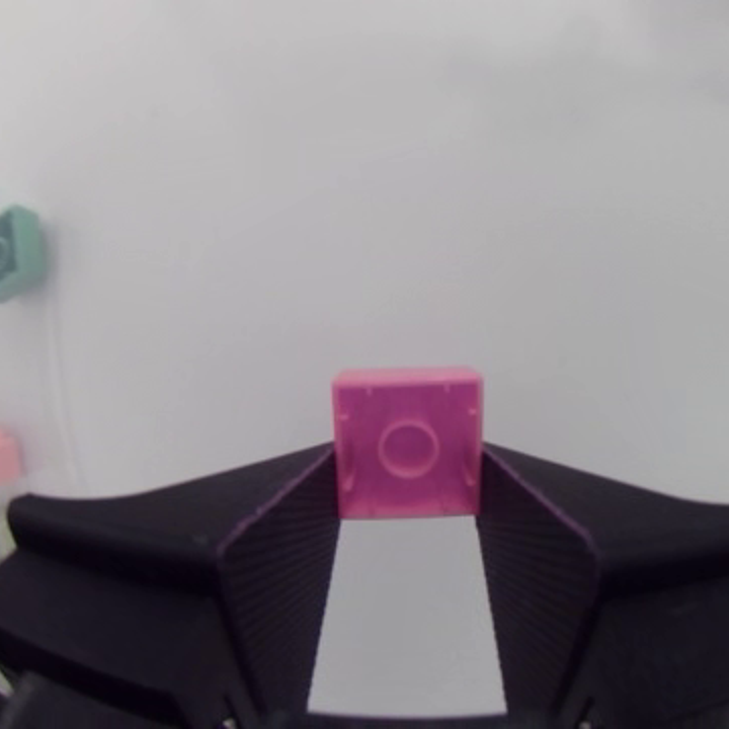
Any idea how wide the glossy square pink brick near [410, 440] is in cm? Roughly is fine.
~3 cm

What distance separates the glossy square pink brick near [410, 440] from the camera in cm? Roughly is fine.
~9 cm

